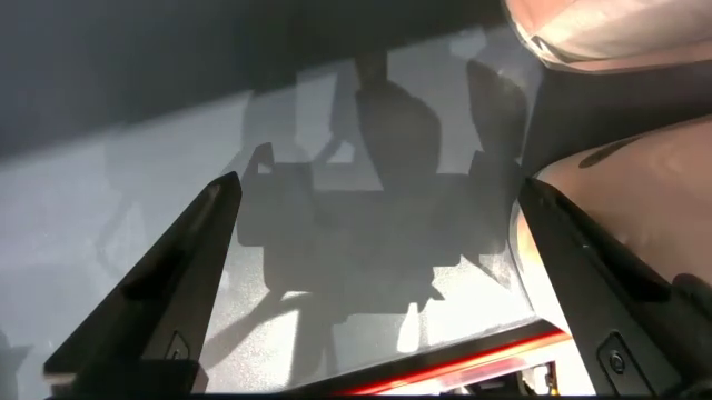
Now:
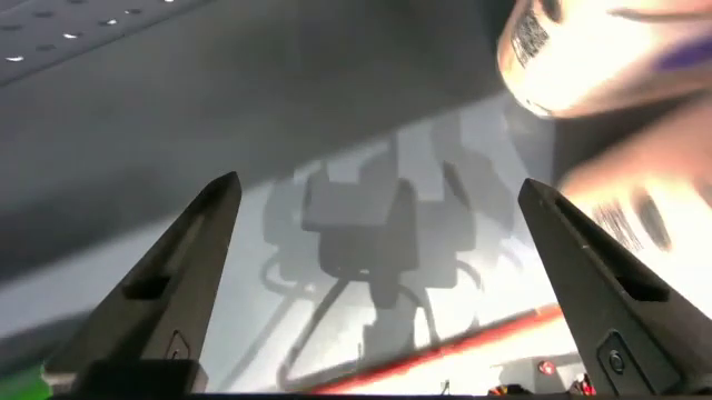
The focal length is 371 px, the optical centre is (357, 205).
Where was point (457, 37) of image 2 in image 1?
out of view
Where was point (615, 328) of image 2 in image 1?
on the gripper
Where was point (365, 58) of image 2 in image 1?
out of view
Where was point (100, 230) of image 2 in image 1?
out of view
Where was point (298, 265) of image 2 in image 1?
hidden
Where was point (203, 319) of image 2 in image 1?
on the gripper
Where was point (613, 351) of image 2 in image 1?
on the gripper
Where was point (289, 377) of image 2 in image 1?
out of view
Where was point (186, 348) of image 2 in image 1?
on the gripper
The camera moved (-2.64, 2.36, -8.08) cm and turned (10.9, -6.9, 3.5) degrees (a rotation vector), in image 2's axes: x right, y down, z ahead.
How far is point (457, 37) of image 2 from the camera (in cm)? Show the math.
Same point in image 1: out of view, so can't triangulate
Depth ≈ 26.5 cm
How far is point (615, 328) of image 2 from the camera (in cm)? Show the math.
Same point in image 1: it moves with the camera, so can't triangulate
Depth ≈ 8.1 cm
